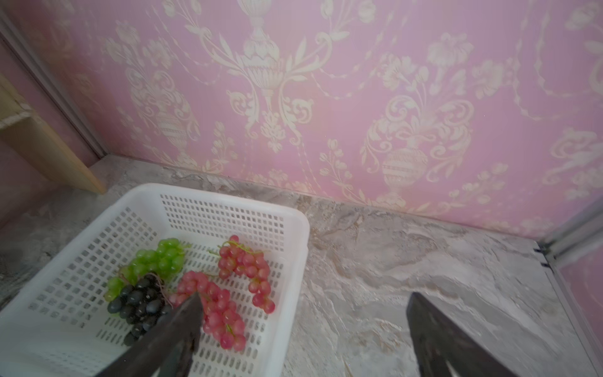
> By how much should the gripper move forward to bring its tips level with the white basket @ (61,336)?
0.113 meters
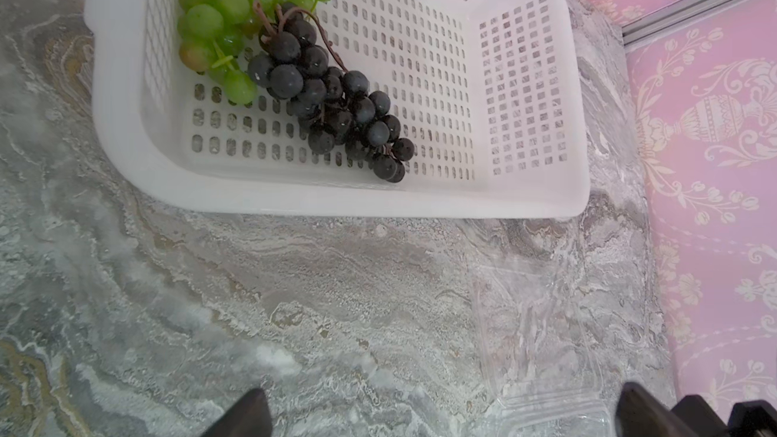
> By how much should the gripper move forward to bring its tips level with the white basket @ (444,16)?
0.392 meters
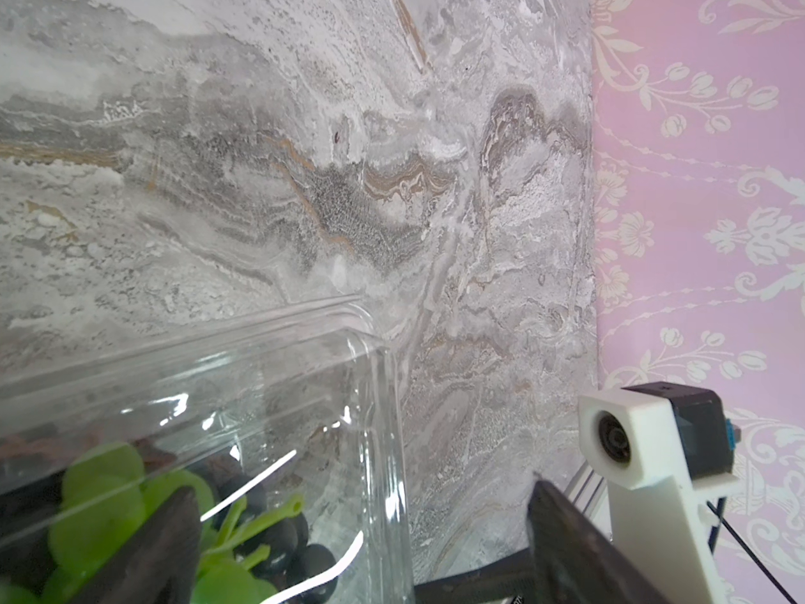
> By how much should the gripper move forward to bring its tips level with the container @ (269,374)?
0.086 meters
